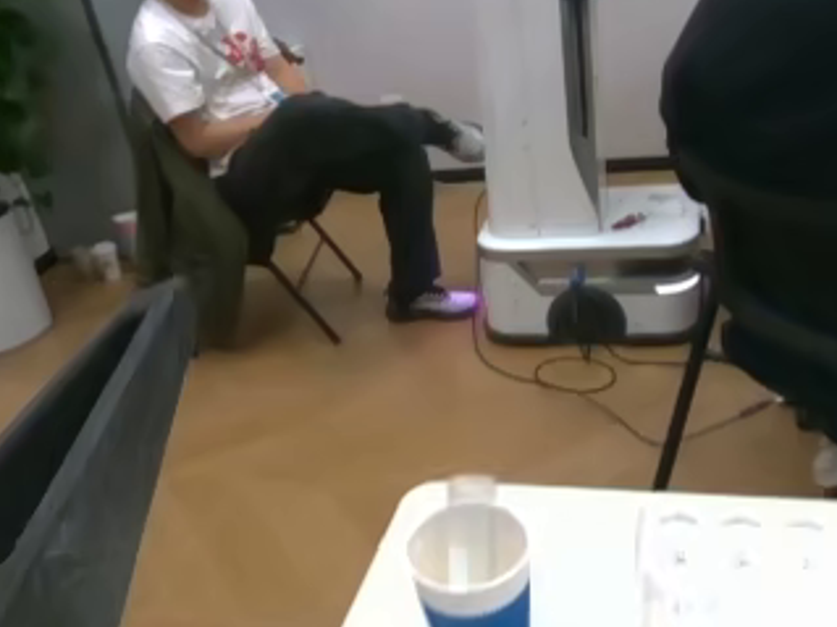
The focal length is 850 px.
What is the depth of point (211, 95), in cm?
227.1
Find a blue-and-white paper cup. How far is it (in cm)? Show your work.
Position in the image: (470, 557)
Opposite edges: (418, 590), (528, 590)
Size in the image = 528 - 418 = 110 px
True size ≈ 6.4 cm
Depth = focal length × true size / size in the image = 850 × 6.4 / 110 = 49.5 cm
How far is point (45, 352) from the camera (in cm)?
267.0
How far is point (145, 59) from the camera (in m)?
2.152
